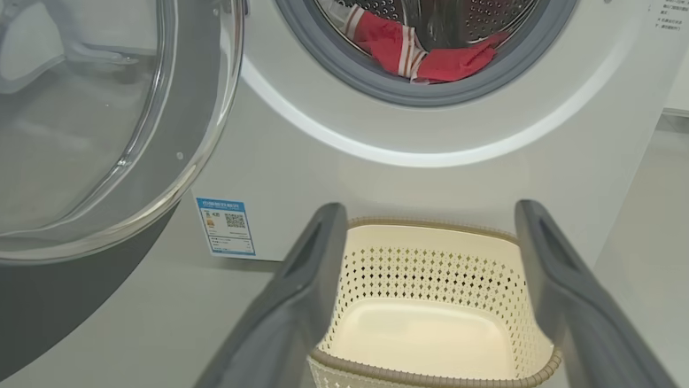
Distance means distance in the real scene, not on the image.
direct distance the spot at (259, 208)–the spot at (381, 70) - 251 millimeters
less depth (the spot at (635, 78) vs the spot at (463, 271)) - the spot at (635, 78)
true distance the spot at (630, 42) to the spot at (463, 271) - 354 millimeters
